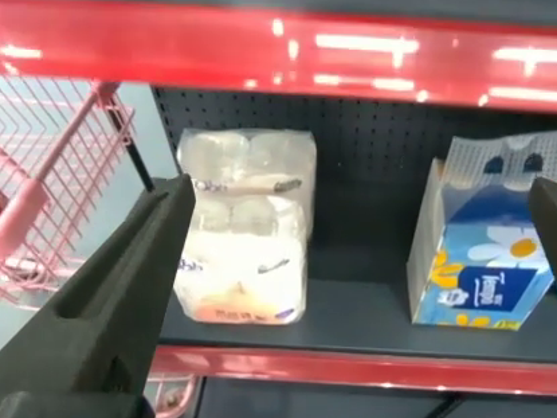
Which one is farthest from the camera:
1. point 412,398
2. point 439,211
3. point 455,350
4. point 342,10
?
point 412,398

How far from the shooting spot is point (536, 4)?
0.674ft

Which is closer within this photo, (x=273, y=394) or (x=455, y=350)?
(x=455, y=350)

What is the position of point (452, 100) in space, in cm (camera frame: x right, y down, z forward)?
(8.8, -5.5, 21.2)

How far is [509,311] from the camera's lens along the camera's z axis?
19.34 inches

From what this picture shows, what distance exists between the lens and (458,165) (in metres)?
0.402

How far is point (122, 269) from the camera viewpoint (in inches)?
3.76

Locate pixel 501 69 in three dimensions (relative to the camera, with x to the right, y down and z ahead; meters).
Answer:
(0.110, -0.069, 0.205)

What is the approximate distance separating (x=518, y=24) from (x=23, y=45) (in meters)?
0.254

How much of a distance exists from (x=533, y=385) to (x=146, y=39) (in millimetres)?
564

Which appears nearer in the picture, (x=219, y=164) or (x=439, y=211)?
(x=439, y=211)

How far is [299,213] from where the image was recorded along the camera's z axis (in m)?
0.466

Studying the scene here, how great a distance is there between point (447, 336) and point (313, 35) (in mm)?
442

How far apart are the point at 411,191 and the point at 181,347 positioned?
0.405m

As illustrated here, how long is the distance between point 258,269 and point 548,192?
1.228 feet

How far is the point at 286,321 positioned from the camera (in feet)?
1.800

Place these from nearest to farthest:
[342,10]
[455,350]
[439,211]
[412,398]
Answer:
[342,10] → [439,211] → [455,350] → [412,398]

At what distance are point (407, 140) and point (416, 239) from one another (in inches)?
6.57

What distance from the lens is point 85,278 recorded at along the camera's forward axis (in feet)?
0.295

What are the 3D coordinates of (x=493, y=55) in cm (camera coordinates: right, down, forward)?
(10.5, -7.5, 20.3)

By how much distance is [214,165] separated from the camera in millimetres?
537

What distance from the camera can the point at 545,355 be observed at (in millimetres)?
506

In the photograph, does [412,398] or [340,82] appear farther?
[412,398]
